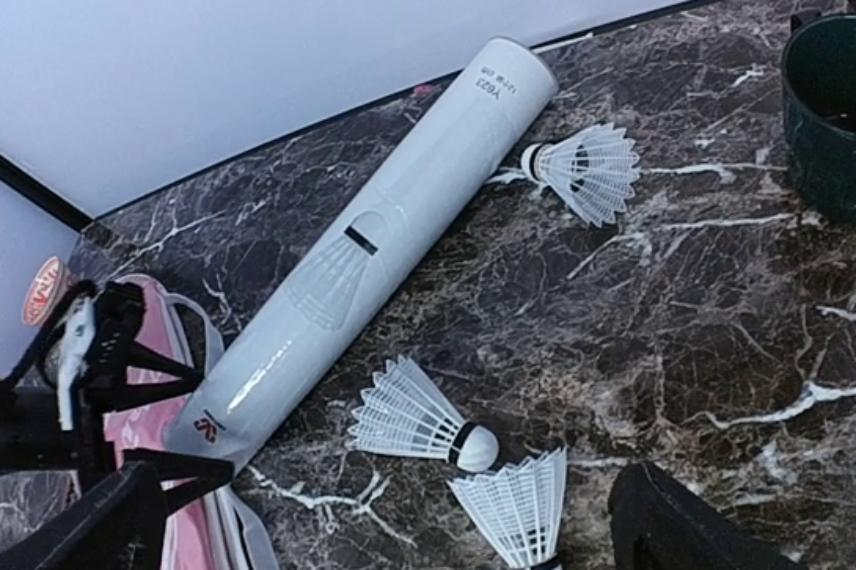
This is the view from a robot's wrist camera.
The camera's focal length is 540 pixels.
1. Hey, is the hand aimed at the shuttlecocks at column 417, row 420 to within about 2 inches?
no
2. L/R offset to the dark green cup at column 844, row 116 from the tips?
right: 29 centimetres
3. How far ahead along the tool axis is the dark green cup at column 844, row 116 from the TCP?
roughly 19 centimetres
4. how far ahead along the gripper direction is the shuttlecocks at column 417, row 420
roughly 15 centimetres
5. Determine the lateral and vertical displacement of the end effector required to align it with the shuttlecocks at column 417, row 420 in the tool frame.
right: 2 centimetres, then down: 13 centimetres
